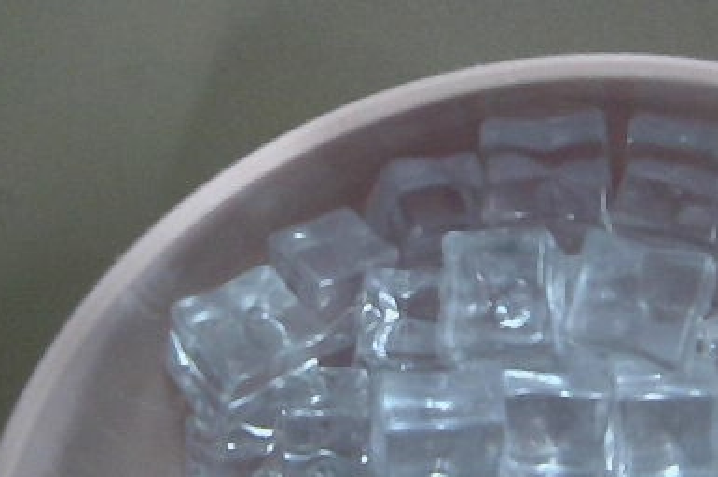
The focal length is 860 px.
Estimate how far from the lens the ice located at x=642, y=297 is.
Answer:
16.5 cm.
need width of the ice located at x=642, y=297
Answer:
2.7 cm.
